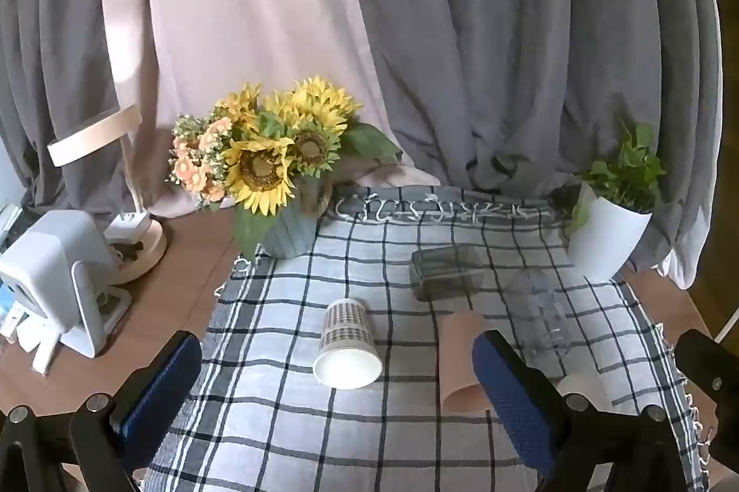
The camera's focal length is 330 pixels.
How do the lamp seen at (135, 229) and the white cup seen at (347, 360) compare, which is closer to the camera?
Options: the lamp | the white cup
the white cup

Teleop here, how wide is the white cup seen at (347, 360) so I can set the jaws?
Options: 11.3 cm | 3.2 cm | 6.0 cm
6.0 cm

